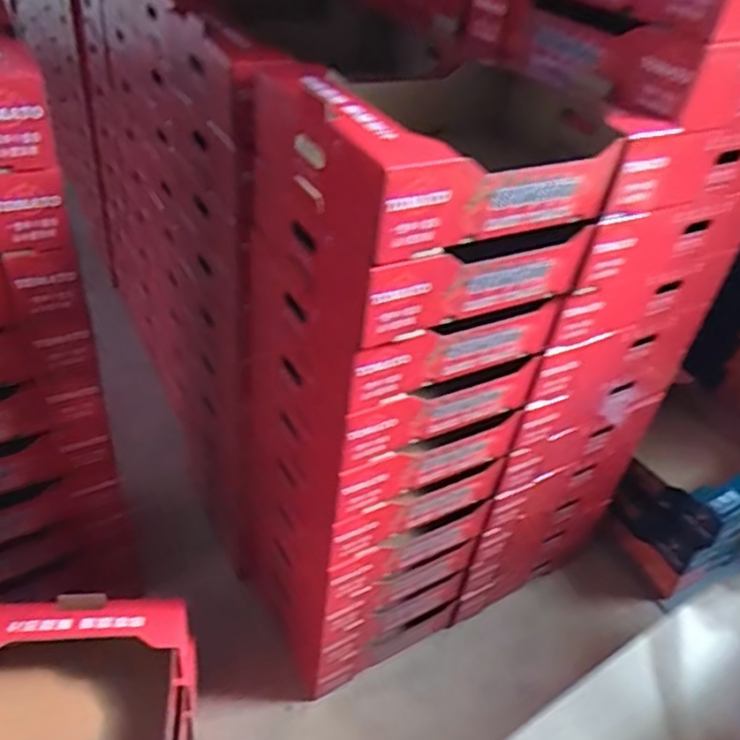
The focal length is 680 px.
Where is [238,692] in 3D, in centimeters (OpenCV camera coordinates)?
(-23.9, 58.8, 124.2)

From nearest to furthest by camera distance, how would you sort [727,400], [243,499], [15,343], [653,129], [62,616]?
[653,129], [15,343], [62,616], [243,499], [727,400]

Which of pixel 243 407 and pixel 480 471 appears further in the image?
pixel 243 407

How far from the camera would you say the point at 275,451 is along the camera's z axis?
1094 millimetres

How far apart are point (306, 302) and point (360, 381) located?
122mm

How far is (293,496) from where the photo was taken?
1108 millimetres

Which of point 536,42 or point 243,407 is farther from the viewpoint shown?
point 243,407

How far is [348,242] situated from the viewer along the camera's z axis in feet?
2.358

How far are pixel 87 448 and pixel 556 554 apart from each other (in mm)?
988

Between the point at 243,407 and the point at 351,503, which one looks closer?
the point at 351,503

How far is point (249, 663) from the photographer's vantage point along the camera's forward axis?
1276 mm

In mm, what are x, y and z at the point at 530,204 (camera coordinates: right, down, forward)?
(173, -178, 734)

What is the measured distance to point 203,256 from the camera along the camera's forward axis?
1115 millimetres

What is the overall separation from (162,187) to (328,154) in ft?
2.514

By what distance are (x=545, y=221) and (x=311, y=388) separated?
1.220ft

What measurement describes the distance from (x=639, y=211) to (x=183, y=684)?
3.055ft

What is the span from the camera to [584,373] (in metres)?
1.038

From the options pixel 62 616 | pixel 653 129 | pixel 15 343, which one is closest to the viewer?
pixel 653 129

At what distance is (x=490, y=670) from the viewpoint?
4.107 ft

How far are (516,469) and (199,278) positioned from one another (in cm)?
61.9

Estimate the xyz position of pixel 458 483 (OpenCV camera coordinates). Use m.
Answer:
(0.137, 0.175, 1.054)

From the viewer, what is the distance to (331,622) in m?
1.104

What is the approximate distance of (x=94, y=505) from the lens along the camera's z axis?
44.34 inches
